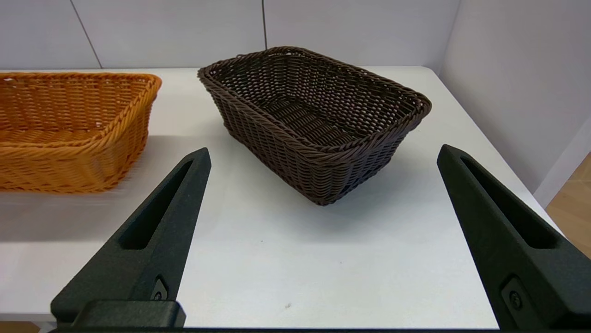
Q1. Were the orange basket seen at (69, 125) exchanged with an item placed at the very middle of the picture, in which direction, right or left, would the orange basket seen at (69, 125) be carried?
A1. right

Q2. Suppose a toy car drives from the orange basket seen at (69, 125) straight to the photo's right side. Does it have to cross the middle of the photo?
A2. yes

